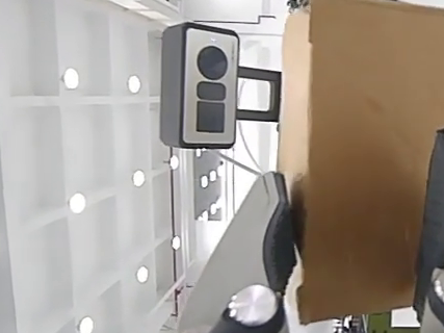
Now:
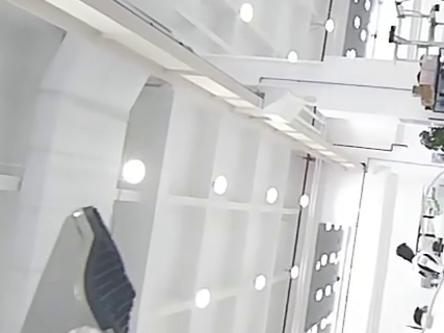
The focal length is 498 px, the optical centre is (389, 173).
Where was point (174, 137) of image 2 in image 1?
[0, 29]
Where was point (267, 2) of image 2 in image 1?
out of view
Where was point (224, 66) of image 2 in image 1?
out of view
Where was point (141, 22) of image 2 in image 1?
out of view
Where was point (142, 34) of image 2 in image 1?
out of view
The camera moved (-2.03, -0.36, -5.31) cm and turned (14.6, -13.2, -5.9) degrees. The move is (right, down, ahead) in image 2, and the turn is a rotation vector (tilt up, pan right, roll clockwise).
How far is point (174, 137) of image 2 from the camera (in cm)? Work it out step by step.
Same point in image 1: (0, 29)
Lens distortion: too large to triangulate
Depth by eye ~ 477.3 cm
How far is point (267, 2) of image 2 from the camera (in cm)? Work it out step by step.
Same point in image 1: out of view, so can't triangulate
Depth by eye ~ 578.4 cm
